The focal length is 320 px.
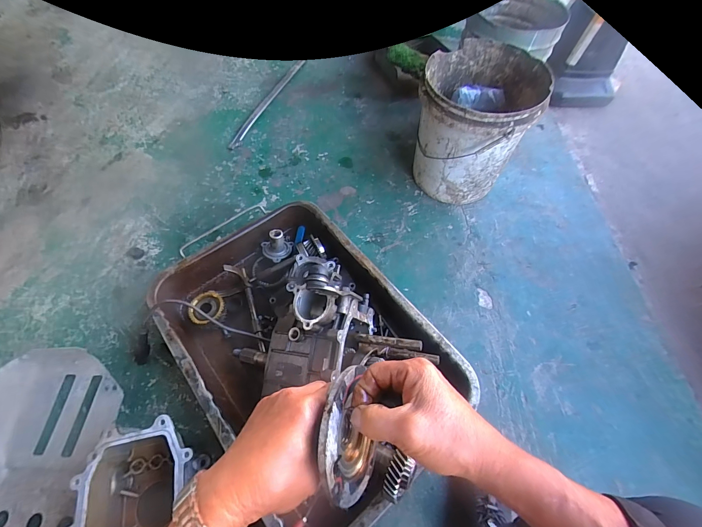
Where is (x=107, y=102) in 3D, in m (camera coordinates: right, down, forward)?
(-0.872, -0.575, 1.154)

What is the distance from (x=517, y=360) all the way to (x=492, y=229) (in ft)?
1.178

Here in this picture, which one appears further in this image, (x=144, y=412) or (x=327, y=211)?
(x=327, y=211)

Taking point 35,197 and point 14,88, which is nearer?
point 35,197

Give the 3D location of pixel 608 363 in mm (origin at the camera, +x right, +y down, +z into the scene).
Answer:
(588, 229, 735)

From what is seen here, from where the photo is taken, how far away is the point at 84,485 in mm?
491

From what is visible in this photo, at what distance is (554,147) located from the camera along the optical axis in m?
1.056

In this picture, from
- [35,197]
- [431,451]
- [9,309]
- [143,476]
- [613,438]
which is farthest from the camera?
[35,197]

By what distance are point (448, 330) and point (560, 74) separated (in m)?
1.114

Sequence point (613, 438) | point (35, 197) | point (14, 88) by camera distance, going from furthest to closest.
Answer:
1. point (14, 88)
2. point (35, 197)
3. point (613, 438)

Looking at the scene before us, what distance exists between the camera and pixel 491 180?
2.912 feet

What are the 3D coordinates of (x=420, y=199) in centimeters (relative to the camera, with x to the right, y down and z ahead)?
(20.7, -18.9, 95.5)

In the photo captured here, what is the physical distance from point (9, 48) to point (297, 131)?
4.140 ft

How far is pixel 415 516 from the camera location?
60.1 centimetres

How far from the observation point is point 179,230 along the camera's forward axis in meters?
0.895

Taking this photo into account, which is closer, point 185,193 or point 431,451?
point 431,451

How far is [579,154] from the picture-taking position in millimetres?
1178

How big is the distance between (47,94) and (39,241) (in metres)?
0.659

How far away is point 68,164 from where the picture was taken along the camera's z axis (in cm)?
100.4

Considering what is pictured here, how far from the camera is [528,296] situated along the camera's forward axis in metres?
0.808

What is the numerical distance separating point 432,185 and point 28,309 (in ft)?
3.534

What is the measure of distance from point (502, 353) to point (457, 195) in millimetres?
438

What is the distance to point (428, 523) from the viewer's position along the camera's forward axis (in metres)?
0.595
